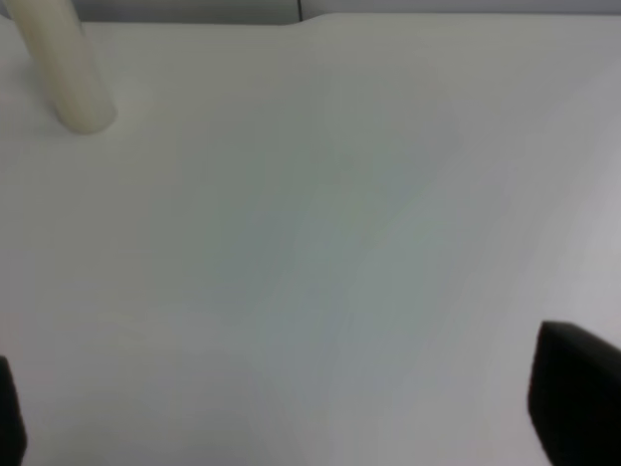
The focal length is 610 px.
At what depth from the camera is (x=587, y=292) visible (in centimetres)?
36.3

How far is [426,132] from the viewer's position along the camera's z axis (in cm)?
45.7

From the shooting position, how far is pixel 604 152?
43.4 centimetres

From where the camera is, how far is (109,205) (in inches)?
16.65

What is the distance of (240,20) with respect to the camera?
589 mm

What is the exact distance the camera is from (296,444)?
311mm

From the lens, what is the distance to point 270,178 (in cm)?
43.4

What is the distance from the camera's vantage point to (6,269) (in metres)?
0.391

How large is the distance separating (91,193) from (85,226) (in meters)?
0.030

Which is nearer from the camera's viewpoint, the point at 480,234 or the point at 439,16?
the point at 480,234

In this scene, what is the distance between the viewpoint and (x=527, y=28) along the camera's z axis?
53.0cm

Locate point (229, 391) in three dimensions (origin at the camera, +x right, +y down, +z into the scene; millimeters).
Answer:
(-44, 86, 331)

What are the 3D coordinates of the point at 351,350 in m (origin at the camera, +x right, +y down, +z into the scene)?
(0.023, 0.067, 0.344)

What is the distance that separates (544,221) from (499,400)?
0.134m

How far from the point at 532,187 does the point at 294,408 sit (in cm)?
22.3

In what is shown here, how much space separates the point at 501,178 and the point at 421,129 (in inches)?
2.82

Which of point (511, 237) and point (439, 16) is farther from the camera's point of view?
point (439, 16)

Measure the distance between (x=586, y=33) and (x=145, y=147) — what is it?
0.376 m

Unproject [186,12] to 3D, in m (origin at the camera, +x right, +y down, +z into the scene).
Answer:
(-0.117, -0.209, 0.589)

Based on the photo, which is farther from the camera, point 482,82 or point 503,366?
point 482,82

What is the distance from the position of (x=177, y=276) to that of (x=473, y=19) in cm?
35.0
